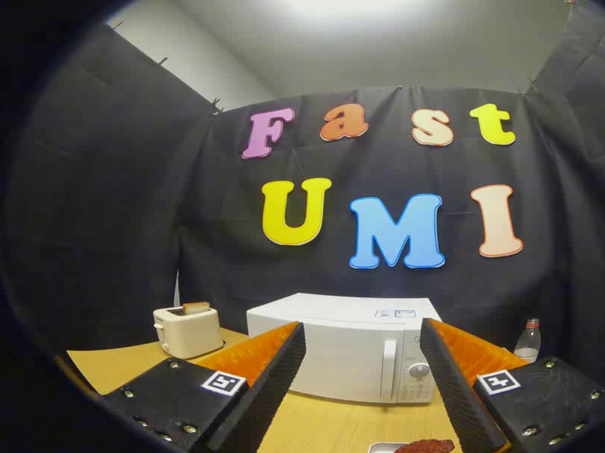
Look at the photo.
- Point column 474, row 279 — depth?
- 0.61 m
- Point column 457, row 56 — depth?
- 1.47 m
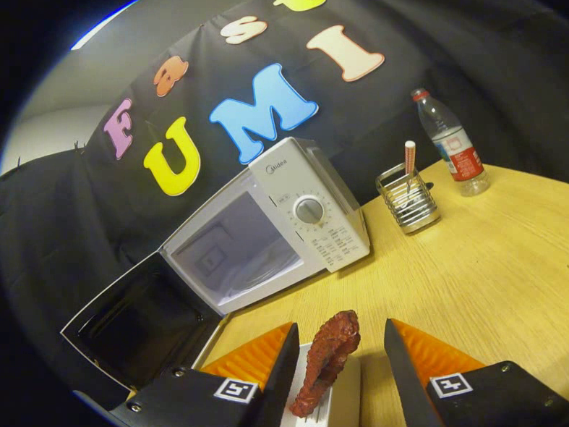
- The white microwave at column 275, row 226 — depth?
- 0.37 m
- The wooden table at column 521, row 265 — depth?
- 0.13 m
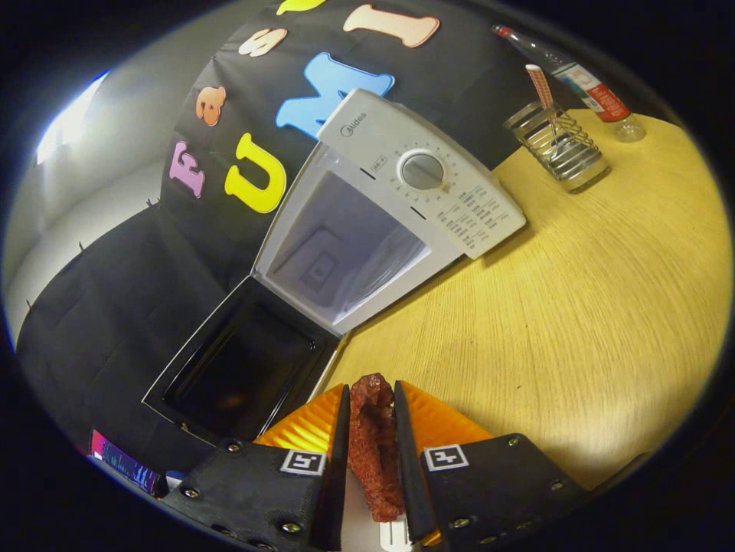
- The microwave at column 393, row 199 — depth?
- 0.25 m
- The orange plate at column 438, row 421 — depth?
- 0.09 m
